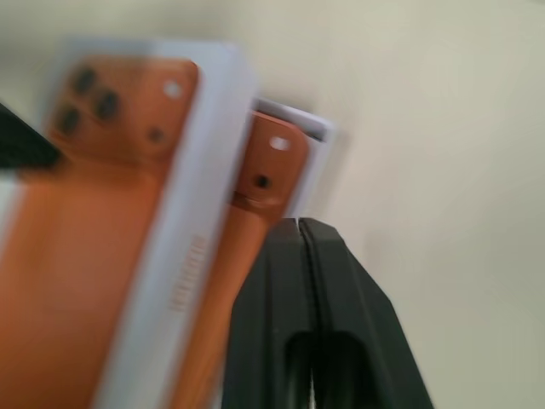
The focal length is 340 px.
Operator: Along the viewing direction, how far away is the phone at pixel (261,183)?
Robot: Along the camera's viewing axis, the phone at pixel (261,183) is 14.3 cm out.
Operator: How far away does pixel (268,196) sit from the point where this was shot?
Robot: From the lens, pixel (268,196) is about 14.2 cm away.
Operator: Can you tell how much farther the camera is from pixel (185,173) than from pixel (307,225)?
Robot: The additional distance from the camera to pixel (185,173), beyond pixel (307,225), is 3.2 cm.
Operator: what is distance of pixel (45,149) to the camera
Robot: Pixel (45,149) sits 10.8 cm from the camera.
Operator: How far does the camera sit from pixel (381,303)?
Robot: The distance between the lens and pixel (381,303) is 6.2 cm.
